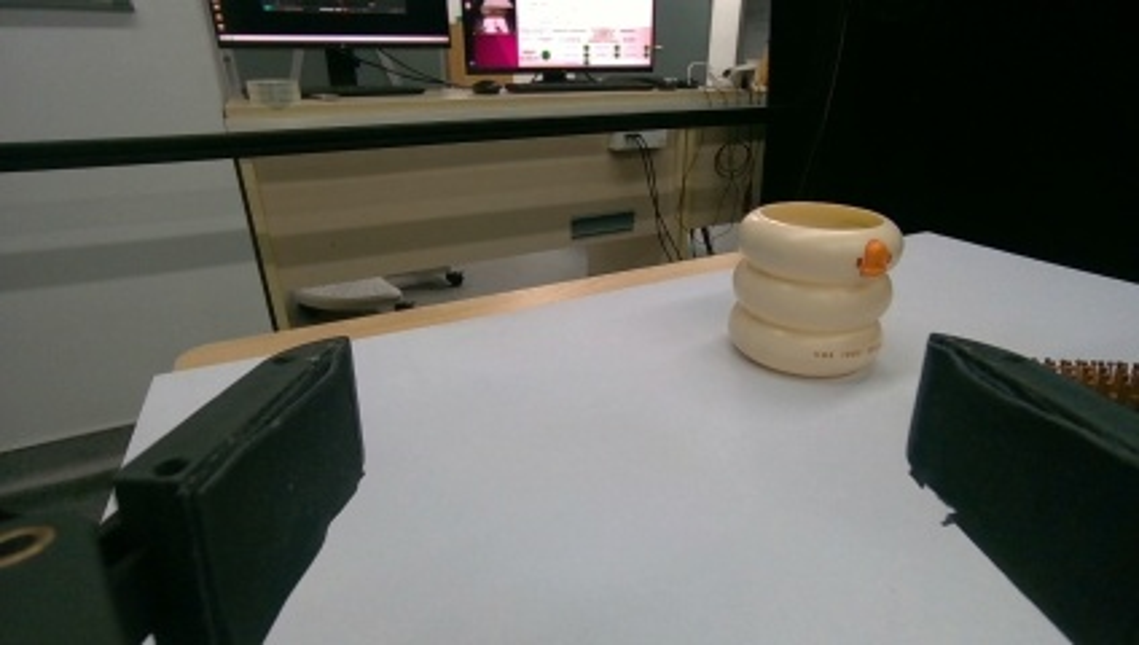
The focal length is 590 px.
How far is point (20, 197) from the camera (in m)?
1.09
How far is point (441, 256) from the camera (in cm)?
155.6
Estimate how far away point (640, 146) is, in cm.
165.8
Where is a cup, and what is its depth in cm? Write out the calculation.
Location: (820, 248)
Opposite edges: (733, 279), (891, 298)
Apparent span = √((891 − 733)² + (298 − 279)²) = 159 px
Physical span ≈ 9.8 cm
Depth = focal length × physical span / apparent span = 590 × 9.8 / 159 = 36.4 cm
